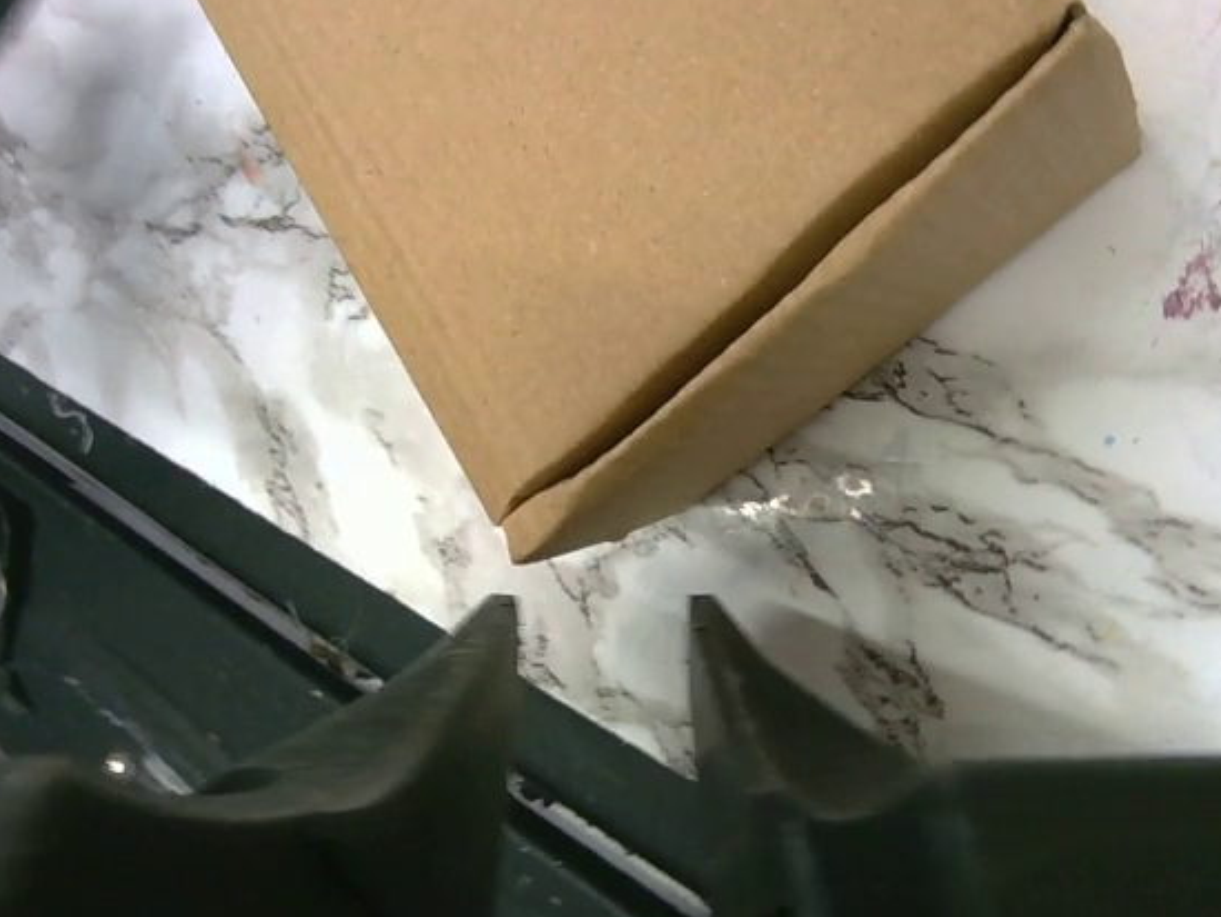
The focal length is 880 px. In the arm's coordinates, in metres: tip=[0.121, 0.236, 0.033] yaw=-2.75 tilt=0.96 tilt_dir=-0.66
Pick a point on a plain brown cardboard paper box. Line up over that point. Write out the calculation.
Plain brown cardboard paper box: at (640, 207)
Spot straight below the gripper: (678, 594)
Offset right in the picture ~ 0.027 m, ignoring height (the point only appears left of the landing spot because of the viewpoint)
Offset up in the picture ~ 0.059 m
Picture right, in the arm's axes = (cos(yaw), sin(yaw)) = (cos(-2.75), sin(-2.75)) = (-0.924, -0.382)
Picture up, in the arm's axes = (-sin(yaw), cos(yaw)) = (0.382, -0.924)
Move = offset right * picture right + offset up * picture up = 0.027 * (-0.924, -0.382) + 0.059 * (0.382, -0.924) = (-0.002, -0.065) m
Target = tip + move = (0.121, 0.236) + (-0.002, -0.065) = (0.119, 0.171) m
Length of the move = sqrt((-0.002)**2 + (-0.065)**2) = 0.065 m
Lined up to begin with (within 0.02 m)? 0.065 >= 0.02, so no
